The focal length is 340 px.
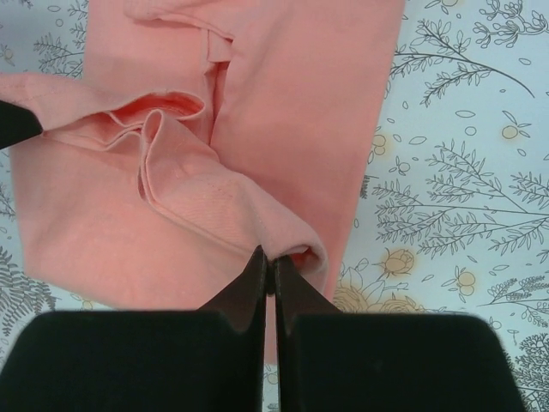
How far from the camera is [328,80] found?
0.737 feet

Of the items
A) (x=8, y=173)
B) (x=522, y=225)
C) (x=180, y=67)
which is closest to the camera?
(x=522, y=225)

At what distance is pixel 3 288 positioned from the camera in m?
0.308

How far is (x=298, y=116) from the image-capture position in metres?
0.231

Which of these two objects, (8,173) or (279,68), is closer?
(279,68)

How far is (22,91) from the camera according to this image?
172 millimetres

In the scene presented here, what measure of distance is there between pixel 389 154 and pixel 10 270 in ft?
1.114

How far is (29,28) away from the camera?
0.875 ft

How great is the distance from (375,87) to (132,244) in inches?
7.07

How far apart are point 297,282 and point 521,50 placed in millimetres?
209

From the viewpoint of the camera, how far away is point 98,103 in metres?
0.169

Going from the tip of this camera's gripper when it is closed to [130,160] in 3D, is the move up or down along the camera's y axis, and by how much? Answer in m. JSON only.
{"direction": "up", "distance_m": 0.046}

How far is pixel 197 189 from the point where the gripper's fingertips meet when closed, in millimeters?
44

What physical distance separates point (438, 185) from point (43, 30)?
1.052ft

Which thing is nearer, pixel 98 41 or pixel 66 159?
pixel 66 159

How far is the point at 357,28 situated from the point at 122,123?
157mm

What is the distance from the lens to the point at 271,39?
0.225 m

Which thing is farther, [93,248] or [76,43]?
[76,43]

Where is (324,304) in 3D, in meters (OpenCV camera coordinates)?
(0.012, 0.023, 0.081)

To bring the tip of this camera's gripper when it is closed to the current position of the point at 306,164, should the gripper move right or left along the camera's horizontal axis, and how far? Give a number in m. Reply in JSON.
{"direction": "right", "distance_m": 0.023}

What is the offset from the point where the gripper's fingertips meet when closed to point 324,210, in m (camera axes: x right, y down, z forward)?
(0.036, -0.018, 0.086)

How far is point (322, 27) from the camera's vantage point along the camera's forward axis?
0.221 meters

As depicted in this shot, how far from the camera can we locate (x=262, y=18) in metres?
0.224

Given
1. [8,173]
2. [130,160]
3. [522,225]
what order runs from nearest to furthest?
[130,160] → [522,225] → [8,173]

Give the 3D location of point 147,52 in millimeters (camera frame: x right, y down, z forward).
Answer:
(-94, -117, 248)

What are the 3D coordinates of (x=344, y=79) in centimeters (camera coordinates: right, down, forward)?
(4.6, -8.6, 22.2)

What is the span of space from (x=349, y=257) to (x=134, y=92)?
202 mm
